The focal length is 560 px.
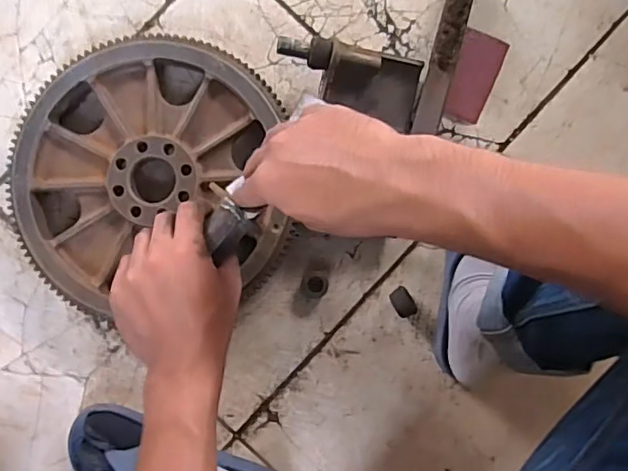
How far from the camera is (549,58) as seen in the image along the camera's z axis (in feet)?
2.12

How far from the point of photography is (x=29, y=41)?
65.9cm

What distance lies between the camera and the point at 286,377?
0.65 metres

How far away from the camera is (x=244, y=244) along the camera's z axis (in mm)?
623

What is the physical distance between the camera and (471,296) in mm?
553

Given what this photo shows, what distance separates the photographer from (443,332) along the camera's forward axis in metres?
0.62

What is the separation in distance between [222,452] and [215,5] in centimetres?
52.0

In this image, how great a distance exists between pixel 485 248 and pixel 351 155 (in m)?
0.09

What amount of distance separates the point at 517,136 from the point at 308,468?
0.46m

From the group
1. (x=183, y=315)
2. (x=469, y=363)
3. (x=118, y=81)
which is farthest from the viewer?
(x=118, y=81)

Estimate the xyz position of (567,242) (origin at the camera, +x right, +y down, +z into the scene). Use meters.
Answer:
(0.107, 0.003, 0.235)

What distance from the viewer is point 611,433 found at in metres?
0.32

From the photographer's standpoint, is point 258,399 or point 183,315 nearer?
point 183,315

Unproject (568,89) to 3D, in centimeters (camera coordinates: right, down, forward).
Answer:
(29.5, -16.9, 64.7)

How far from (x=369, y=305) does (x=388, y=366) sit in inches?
2.99

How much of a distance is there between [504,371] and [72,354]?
485 mm

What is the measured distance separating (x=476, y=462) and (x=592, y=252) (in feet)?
1.63

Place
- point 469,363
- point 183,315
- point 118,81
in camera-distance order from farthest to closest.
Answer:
point 118,81 → point 469,363 → point 183,315

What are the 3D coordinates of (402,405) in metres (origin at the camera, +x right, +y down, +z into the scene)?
(0.103, 0.199, 0.651)

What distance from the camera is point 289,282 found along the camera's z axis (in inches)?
25.56

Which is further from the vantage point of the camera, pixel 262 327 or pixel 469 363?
pixel 262 327

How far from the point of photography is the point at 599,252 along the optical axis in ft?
0.75

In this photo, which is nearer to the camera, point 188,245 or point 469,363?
point 188,245
